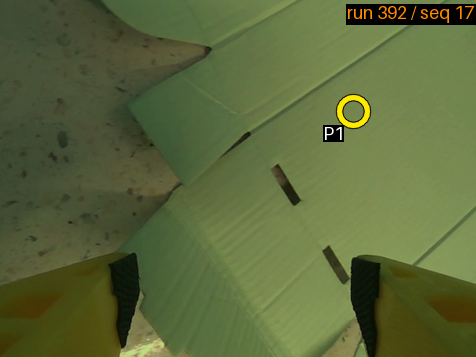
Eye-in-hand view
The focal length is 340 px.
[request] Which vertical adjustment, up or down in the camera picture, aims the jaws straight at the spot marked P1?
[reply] up
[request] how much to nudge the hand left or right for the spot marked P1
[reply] right: 5.5 cm
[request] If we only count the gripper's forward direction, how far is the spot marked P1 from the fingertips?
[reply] 9.4 cm
